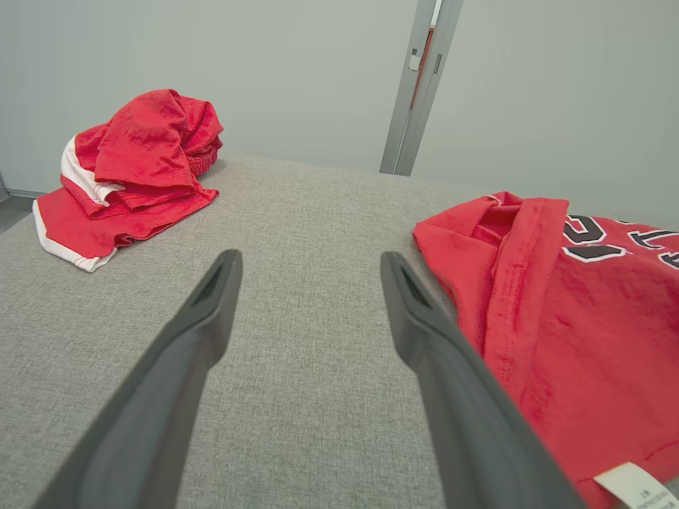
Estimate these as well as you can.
In the depth comparison of the garment at pixel (x=612, y=333) and pixel (x=373, y=465), the closer one is pixel (x=373, y=465).
In camera coordinates, pixel (x=308, y=235) has a depth of 314 millimeters.
Pixel (x=131, y=275) lies at roughly 244 millimeters from the camera.
